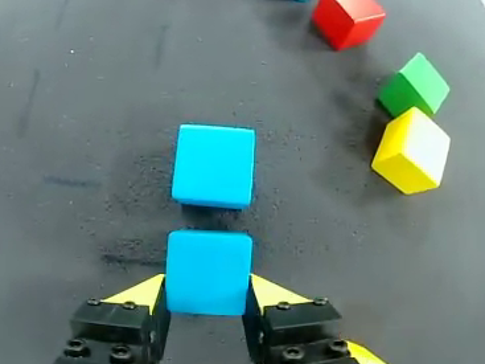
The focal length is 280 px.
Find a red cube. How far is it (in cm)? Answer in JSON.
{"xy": [346, 17], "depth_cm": 12.6}
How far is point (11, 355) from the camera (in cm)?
11.7
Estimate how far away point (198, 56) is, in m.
0.151
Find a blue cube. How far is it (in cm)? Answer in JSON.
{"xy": [214, 156], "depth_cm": 10.9}
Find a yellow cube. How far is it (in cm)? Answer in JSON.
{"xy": [411, 154], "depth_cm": 10.5}
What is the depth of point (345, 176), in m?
0.134
